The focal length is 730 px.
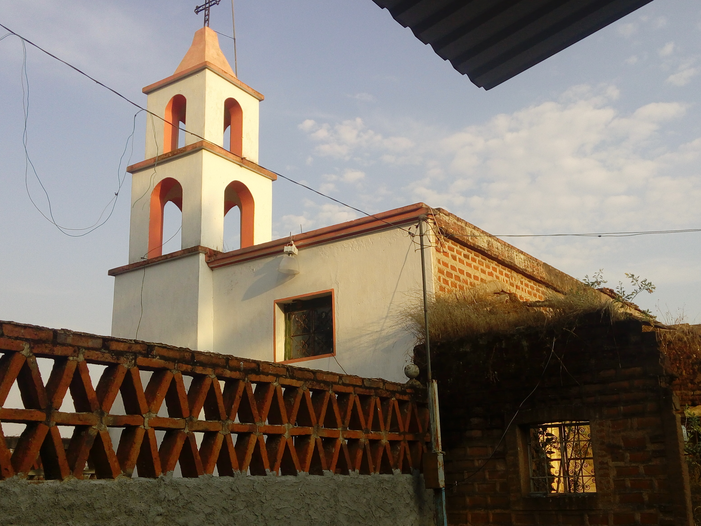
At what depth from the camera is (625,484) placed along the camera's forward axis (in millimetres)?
7575

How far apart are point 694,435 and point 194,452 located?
6.64 metres

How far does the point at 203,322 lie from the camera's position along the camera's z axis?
12.3 metres

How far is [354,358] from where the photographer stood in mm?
10490

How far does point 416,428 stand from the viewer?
870 centimetres

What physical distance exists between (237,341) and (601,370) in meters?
6.05

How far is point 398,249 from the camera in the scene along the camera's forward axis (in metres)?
10.5

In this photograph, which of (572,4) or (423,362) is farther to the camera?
(423,362)

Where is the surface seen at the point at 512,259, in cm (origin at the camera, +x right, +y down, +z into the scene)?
(267, -6, 1194)

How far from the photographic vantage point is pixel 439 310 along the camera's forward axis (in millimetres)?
9512

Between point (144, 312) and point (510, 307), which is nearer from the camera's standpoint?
point (510, 307)

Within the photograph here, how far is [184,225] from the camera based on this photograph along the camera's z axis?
13.2m

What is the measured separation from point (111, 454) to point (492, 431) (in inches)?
190

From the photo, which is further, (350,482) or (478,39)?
(350,482)

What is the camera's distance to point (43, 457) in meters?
4.96

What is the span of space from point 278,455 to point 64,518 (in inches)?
86.1

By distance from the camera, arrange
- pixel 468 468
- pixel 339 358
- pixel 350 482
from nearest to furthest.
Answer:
pixel 350 482
pixel 468 468
pixel 339 358

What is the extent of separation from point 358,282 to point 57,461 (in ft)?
20.8

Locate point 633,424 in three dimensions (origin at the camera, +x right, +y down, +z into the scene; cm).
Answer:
(302, 173, 768)

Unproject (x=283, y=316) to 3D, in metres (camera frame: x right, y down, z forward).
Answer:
(-1.05, 0.84, 11.63)

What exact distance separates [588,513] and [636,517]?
1.61 feet

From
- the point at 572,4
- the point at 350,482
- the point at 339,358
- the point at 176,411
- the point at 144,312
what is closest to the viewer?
the point at 572,4

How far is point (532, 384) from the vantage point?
8.52 meters
